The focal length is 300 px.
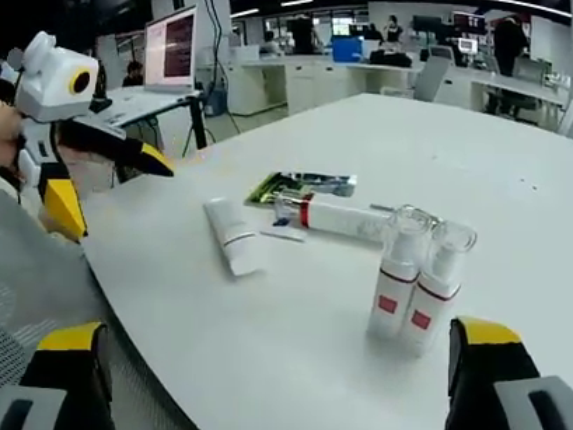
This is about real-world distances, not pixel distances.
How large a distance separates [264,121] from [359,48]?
1468mm

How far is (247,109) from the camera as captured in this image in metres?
3.721

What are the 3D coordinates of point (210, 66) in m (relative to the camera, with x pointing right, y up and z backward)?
(-1.104, 2.164, -3.849)

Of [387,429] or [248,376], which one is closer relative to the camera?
[387,429]

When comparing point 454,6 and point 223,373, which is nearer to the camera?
point 223,373

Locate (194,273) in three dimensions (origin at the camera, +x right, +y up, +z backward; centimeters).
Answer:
(-10.9, -7.1, -33.6)

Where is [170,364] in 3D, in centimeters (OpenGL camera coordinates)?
(-10.4, -13.9, -23.1)

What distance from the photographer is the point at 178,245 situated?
38.5 centimetres

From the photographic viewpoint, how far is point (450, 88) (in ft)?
6.234

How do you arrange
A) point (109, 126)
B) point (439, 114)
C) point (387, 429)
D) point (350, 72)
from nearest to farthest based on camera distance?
point (387, 429) < point (109, 126) < point (439, 114) < point (350, 72)

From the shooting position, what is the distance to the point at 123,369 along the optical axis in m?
0.223

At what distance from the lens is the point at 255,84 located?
3.627 meters

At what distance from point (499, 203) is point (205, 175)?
1.799ft

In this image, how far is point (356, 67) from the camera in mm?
2439

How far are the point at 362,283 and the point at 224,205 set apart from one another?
23.6 centimetres

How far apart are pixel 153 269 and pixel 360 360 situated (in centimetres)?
26.6

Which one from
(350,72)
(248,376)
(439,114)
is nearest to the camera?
(248,376)

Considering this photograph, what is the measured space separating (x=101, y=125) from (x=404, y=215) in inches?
12.20

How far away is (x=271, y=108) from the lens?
154.76 inches

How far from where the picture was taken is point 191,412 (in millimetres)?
192

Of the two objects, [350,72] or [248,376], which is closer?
[248,376]

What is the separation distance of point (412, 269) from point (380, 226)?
0.159m

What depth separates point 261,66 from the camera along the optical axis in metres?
3.507
